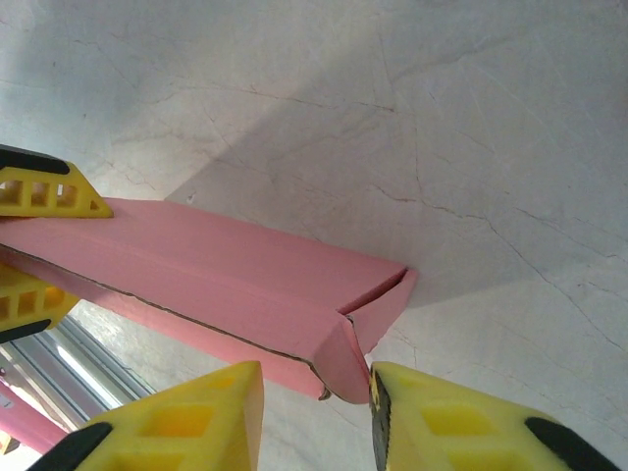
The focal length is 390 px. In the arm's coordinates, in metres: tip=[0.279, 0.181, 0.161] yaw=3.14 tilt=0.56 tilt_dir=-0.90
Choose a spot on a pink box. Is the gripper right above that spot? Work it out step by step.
Pink box: pixel (227, 275)
Spot straight below the gripper: (325, 371)
Gap right in the image ≈ -0.040 m
Gap up in the image ≈ 0.022 m
Image right, in the arm's axes = (cos(yaw), sin(yaw)) = (cos(3.14), sin(3.14)) = (-1.000, 0.002)
Image up, in the arm's axes = (-sin(yaw), cos(yaw)) = (-0.002, -1.000)
Move = gap right · image right + gap up · image up = -0.040 · (-1.000, 0.002) + 0.022 · (-0.002, -1.000) = (0.040, -0.022) m
New position = tip + move = (0.279, 0.181) + (0.040, -0.022) = (0.319, 0.159) m
Length of the move = √(0.040² + (-0.022)²) = 0.046 m
Lined up (within 0.02 m)? 0.046 ≥ 0.02, so no
